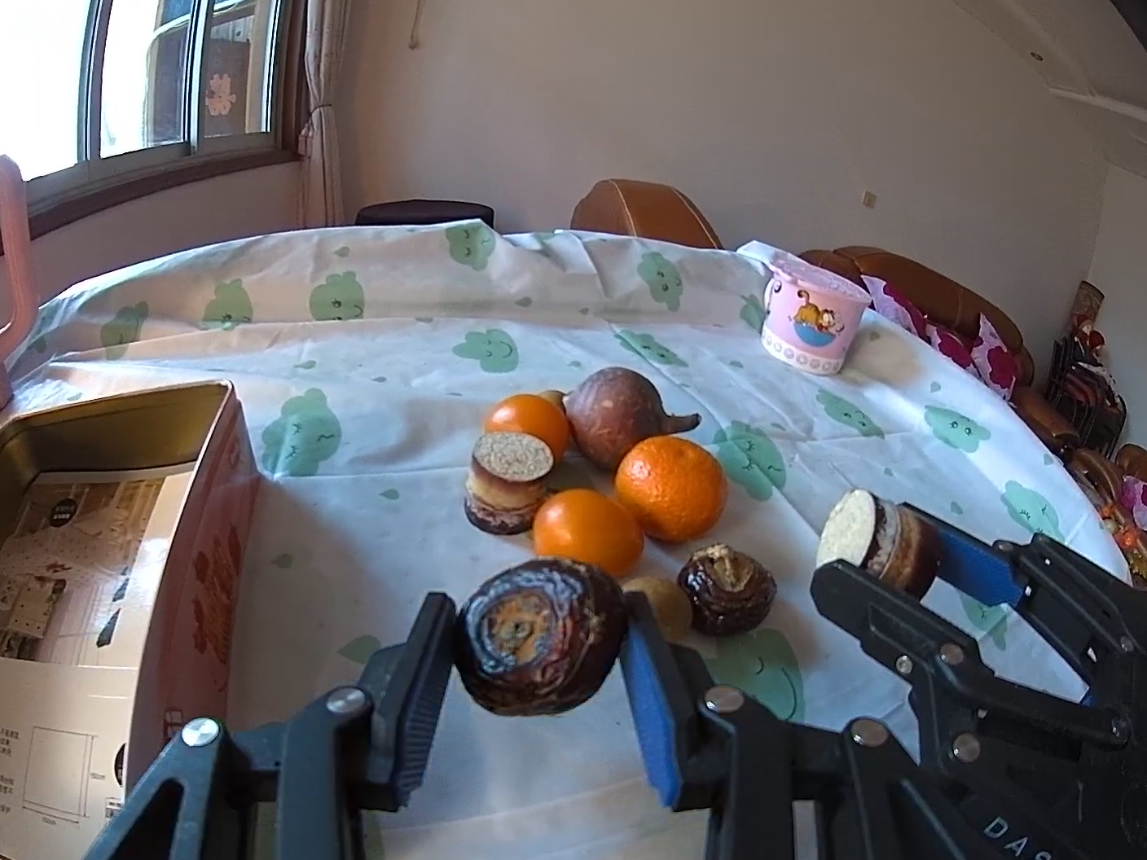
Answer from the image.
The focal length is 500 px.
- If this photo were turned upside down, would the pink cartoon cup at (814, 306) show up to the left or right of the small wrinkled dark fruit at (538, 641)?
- Left
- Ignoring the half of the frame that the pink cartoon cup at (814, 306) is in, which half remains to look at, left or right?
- Left
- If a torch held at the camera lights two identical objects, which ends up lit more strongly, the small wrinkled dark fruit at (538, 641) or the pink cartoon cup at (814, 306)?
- The small wrinkled dark fruit
